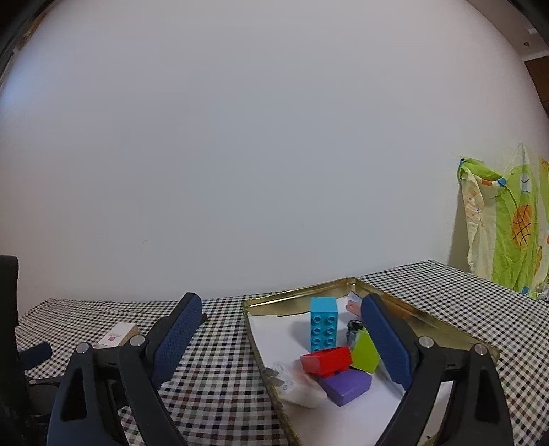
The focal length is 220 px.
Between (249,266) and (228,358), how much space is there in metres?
0.229

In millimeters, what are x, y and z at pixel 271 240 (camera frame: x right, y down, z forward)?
(-7, 36, 457)

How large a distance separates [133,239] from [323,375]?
18.11 inches

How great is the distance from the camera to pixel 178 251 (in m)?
0.438

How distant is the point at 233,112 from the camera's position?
1.318 feet

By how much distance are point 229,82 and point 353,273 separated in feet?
1.677

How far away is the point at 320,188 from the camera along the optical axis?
45.2cm

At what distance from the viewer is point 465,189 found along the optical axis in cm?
49.5

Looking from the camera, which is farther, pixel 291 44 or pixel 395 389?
pixel 291 44

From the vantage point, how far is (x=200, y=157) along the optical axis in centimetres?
41.8

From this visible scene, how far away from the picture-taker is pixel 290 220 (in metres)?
0.456

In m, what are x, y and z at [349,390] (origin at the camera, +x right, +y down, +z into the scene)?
(0.068, 0.154, 0.149)

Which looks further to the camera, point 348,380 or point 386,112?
point 386,112

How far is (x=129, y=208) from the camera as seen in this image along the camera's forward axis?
0.417m

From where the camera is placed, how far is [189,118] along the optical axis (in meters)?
0.395

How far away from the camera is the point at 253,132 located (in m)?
0.416

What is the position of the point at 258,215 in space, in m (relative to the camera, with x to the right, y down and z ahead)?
(-0.033, -0.015, 0.448)

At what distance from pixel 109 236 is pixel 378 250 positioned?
65.2 centimetres

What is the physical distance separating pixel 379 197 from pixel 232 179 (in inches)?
13.03

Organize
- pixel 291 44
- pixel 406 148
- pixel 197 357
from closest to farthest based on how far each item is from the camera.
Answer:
pixel 197 357 < pixel 291 44 < pixel 406 148

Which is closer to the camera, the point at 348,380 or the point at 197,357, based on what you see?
the point at 348,380

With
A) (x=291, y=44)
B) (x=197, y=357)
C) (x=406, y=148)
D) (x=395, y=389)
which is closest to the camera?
(x=395, y=389)

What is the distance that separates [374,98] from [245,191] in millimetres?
377
